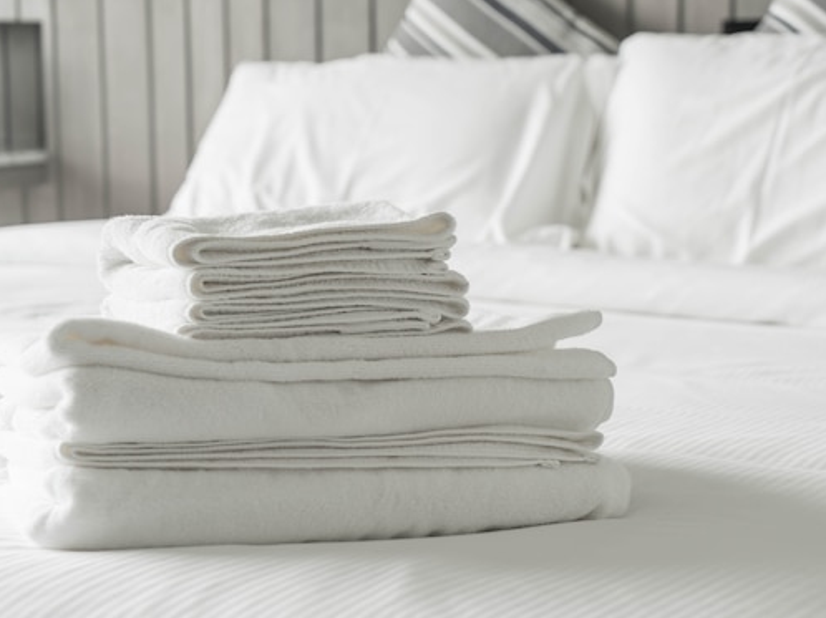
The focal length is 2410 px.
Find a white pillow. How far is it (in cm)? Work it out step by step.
Pixel: (403, 141)
Endpoints: (201, 144), (592, 135)
Span in pixels = sqrt((592 - 201)^2 + (144 - 135)^2) = 391 px
Physical span ≈ 54.2 cm
Depth = focal length * physical span / span in pixels = 2410 * 54.2 / 391 = 334.1 cm
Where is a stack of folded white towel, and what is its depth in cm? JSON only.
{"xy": [291, 410], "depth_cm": 152.3}
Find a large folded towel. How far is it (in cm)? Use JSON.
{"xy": [291, 499], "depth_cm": 152.8}
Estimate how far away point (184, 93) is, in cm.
419.3
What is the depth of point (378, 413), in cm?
154.5
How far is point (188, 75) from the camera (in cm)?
418.0
